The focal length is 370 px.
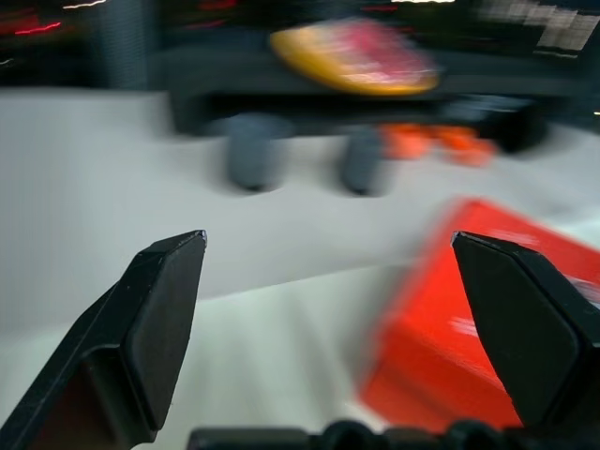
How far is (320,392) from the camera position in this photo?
0.691ft

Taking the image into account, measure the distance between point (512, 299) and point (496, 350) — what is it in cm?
1.3

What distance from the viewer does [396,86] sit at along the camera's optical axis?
420 millimetres

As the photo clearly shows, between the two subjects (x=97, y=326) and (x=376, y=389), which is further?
(x=376, y=389)

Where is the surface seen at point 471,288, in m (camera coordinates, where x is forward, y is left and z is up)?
(0.096, -0.045, -0.016)

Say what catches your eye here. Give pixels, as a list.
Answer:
- box [449,328]

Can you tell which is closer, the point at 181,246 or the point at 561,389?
the point at 561,389

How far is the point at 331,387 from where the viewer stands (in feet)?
0.701

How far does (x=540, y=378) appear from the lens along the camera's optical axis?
0.225 feet

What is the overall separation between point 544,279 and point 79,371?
0.277ft

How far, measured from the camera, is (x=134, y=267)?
0.073m

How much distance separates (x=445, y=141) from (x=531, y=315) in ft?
1.632

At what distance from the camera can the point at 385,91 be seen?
0.422 meters

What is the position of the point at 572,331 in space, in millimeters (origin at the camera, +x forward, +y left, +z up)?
(62, -46, -18)

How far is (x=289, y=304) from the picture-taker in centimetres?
25.9

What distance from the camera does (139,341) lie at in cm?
6.2

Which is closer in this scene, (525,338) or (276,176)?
(525,338)
